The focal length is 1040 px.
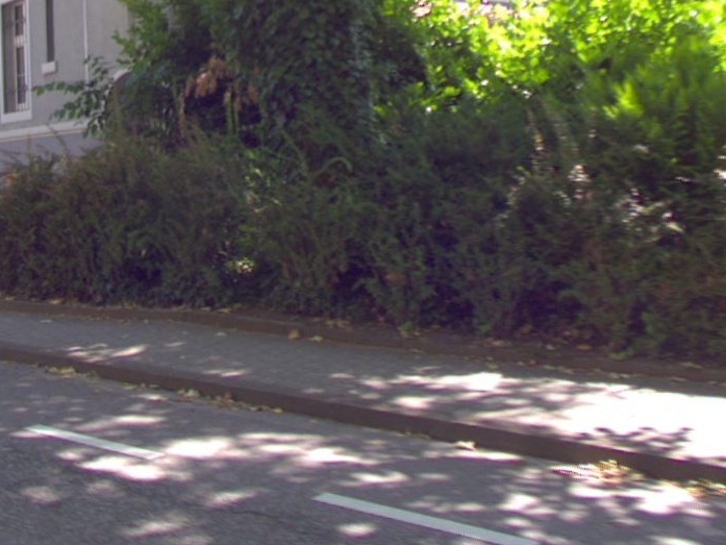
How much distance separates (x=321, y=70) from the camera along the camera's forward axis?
896 centimetres

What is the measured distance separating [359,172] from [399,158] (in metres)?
0.44

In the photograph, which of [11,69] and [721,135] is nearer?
[721,135]

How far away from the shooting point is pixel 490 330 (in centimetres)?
798

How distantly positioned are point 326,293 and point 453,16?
5772 mm

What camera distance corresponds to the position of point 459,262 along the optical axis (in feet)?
30.0

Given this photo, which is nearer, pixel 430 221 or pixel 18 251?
pixel 430 221

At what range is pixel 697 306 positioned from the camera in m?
7.11

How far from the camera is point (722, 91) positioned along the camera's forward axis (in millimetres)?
7440

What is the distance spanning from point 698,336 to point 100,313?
507 centimetres

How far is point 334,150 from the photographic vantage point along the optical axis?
9.03m

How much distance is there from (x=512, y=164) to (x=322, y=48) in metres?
2.03

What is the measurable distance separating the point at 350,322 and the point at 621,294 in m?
2.06

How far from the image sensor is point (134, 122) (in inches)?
490

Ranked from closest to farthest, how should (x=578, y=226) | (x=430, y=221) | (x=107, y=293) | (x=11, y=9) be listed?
(x=578, y=226)
(x=430, y=221)
(x=107, y=293)
(x=11, y=9)

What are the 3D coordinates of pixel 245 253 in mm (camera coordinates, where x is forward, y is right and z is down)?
(9741, -1104, -167)

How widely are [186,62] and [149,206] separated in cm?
391

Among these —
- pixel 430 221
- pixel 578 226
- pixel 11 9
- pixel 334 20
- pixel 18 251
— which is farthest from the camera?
pixel 11 9

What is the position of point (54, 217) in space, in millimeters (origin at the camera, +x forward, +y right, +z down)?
(10010, -3046, -508)

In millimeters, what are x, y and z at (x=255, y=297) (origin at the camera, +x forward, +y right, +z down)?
(9215, -950, 217)

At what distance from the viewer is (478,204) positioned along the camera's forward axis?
25.5 ft

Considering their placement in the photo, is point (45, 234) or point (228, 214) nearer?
point (228, 214)

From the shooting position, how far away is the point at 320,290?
331 inches
